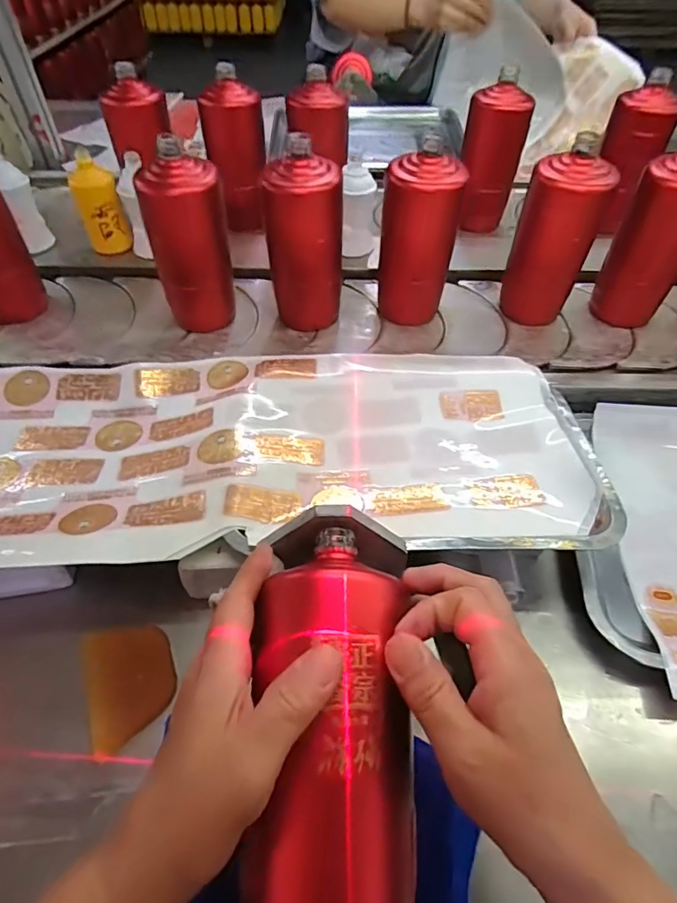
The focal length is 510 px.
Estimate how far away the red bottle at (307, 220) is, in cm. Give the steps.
Endpoints: (302, 133), (302, 333)
Physical span ≈ 21.9 cm
Apparent span = 333 − 133 = 200 px
Depth = focal length × physical span ÷ apparent span = 510 × 21.9 ÷ 200 = 55.8 cm
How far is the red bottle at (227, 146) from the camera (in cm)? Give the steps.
Endpoints: (224, 62), (243, 231)
Physical span ≈ 24.1 cm
Apparent span = √((243 − 224)² + (231 − 62)²) = 170 px
Depth = focal length × physical span ÷ apparent span = 510 × 24.1 ÷ 170 = 72.3 cm
